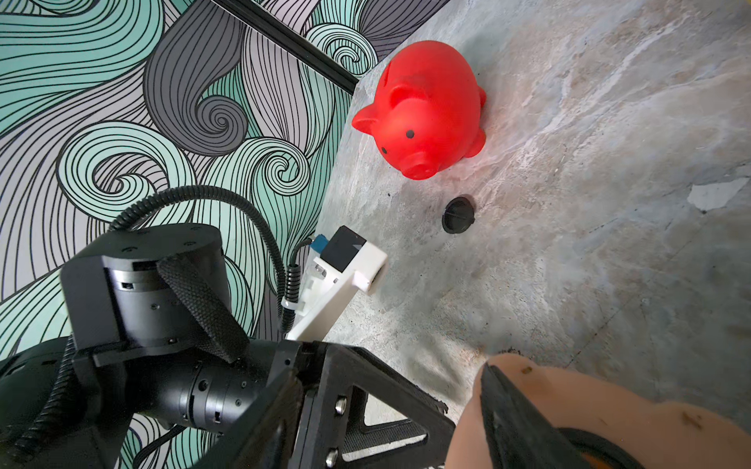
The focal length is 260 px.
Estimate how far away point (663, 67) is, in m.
0.169
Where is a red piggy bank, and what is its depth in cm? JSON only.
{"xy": [426, 110], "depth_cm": 22.3}
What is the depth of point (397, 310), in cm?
29.2
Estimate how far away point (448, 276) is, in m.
0.253
